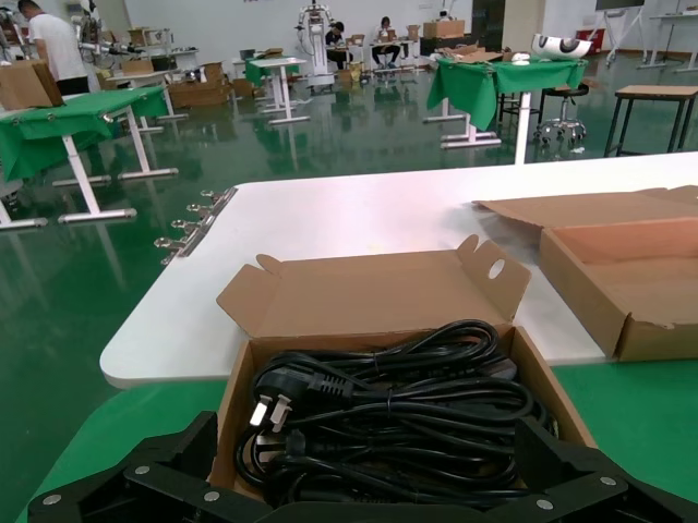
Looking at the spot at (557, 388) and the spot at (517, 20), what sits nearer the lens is the spot at (557, 388).
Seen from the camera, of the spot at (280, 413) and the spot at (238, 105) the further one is the spot at (238, 105).
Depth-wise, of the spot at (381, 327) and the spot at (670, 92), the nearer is the spot at (381, 327).
